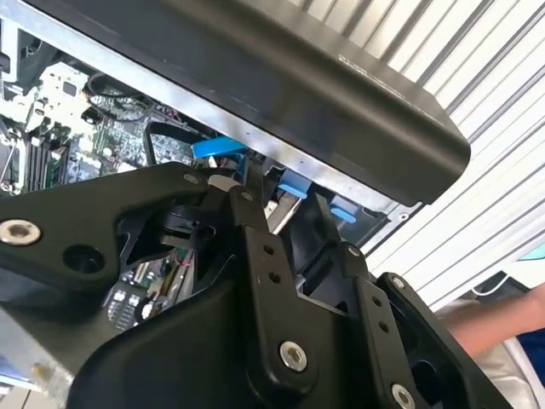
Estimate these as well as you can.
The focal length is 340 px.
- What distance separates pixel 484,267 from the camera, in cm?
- From the viewpoint of this photo, pixel 484,267 is 42.3 centimetres away.
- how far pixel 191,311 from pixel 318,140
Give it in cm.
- The 3D distance between pixel 191,311 and pixel 318,140 comes to 10.1 centimetres.
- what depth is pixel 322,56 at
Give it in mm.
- The camera is separated from pixel 322,56 by 137 millimetres.
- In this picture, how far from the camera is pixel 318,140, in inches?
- Pixel 318,140 lies at roughly 5.9 inches from the camera.
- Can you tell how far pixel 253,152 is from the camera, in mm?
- The estimated depth of pixel 253,152 from the camera is 169 millimetres.
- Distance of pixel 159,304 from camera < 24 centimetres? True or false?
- false
